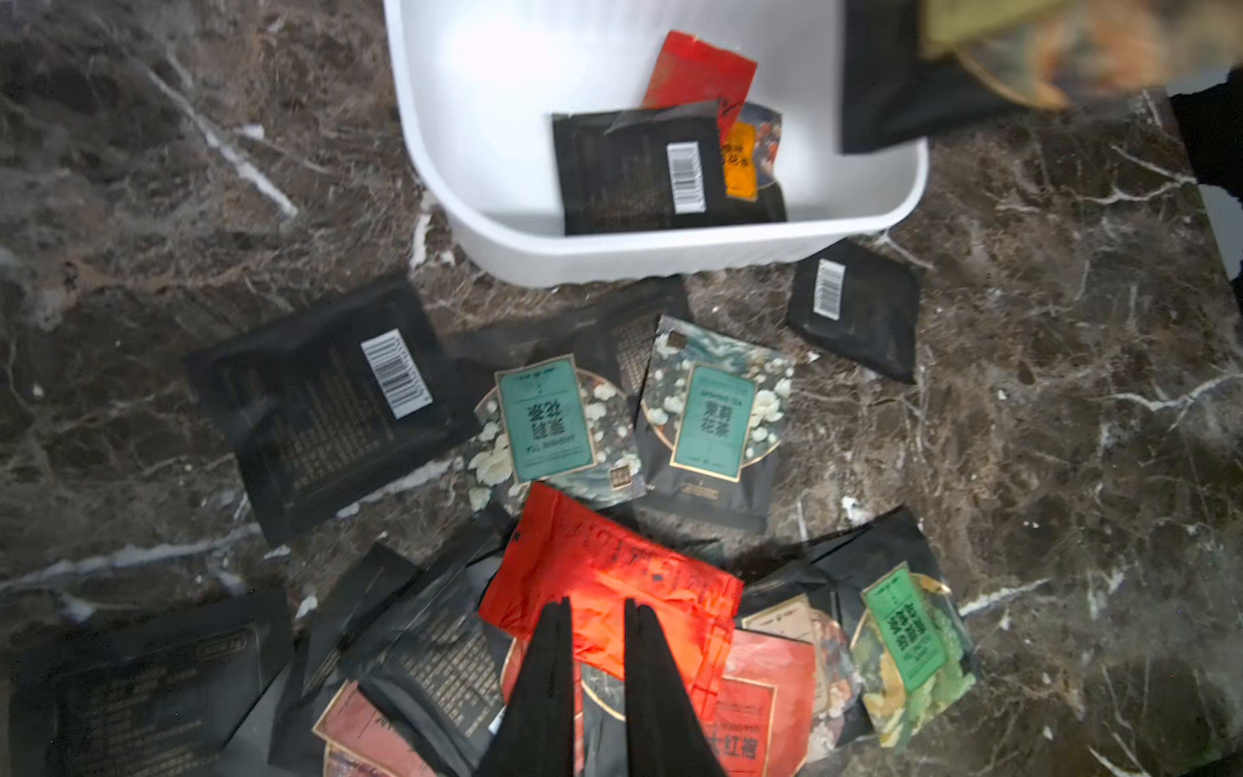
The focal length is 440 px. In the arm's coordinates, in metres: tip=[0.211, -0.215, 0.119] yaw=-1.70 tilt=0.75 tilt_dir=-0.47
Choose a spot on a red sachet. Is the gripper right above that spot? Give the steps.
Red sachet: at (571, 554)
Where the gripper would land: (548, 559)
Offset right in the image ~ 0.009 m
Offset up in the image ~ 0.002 m
Image right, in the arm's axes = (cos(yaw), sin(yaw)) = (cos(-1.70), sin(-1.70)) = (-0.129, -0.992)
Image up, in the arm's axes = (-sin(yaw), cos(yaw)) = (0.992, -0.129)
Move = offset right * image right + offset up * image up = 0.009 * (-0.129, -0.992) + 0.002 * (0.992, -0.129) = (0.001, -0.009) m
Target = tip + move = (0.211, -0.215) + (0.001, -0.009) = (0.212, -0.224) m
Distance to move = sqrt(0.001**2 + (-0.009)**2) = 0.009 m
Lined up (within 0.02 m)? 0.009 < 0.02, so yes
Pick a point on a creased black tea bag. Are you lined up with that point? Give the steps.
Creased black tea bag: at (330, 392)
Where the gripper would land: (548, 559)
Offset right in the image ~ -0.090 m
Offset up in the image ~ 0.064 m
Image right, in the arm's axes = (cos(yaw), sin(yaw)) = (cos(-1.70), sin(-1.70)) = (-0.129, -0.992)
Image up, in the arm's axes = (-sin(yaw), cos(yaw)) = (0.992, -0.129)
Move = offset right * image right + offset up * image up = -0.090 * (-0.129, -0.992) + 0.064 * (0.992, -0.129) = (0.075, 0.081) m
Target = tip + move = (0.211, -0.215) + (0.075, 0.081) = (0.286, -0.134) m
Distance to move = sqrt(0.075**2 + 0.081**2) = 0.110 m
Lined up (within 0.02 m)? 0.110 >= 0.02, so no
